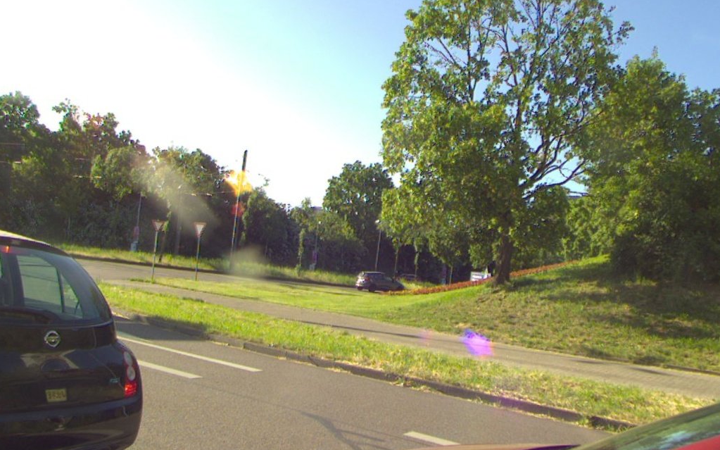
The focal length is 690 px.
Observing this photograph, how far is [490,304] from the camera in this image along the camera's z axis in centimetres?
2300

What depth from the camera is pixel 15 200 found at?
69.6 m

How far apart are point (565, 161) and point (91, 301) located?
75.2 ft

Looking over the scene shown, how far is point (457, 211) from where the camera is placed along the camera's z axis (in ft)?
75.2

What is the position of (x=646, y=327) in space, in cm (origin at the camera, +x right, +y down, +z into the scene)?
(745, 259, 1834)

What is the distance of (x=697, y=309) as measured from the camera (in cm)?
1901

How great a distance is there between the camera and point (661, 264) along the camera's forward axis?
848 inches

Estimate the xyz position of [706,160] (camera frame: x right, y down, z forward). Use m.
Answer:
(9.45, -1.67, 19.68)

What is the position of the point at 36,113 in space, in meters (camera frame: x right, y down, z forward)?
(-34.67, -11.45, 73.81)

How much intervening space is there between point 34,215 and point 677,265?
64.8 metres

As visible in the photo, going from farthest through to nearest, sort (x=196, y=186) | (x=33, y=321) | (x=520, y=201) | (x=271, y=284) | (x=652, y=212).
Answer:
(x=196, y=186) > (x=271, y=284) > (x=652, y=212) > (x=520, y=201) > (x=33, y=321)

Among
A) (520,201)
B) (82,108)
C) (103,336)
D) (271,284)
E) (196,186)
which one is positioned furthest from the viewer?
(82,108)

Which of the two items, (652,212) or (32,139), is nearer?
(652,212)

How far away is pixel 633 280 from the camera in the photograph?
72.2ft

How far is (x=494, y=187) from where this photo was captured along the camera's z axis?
2000 centimetres

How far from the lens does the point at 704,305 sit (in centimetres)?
1917

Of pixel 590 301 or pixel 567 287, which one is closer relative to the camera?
pixel 590 301

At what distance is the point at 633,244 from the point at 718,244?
121 inches

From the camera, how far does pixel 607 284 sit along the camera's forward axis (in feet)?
71.8

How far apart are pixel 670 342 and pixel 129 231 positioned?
6597cm

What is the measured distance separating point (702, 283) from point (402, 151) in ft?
31.1

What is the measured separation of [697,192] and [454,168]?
7.20 metres

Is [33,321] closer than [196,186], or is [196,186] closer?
[33,321]
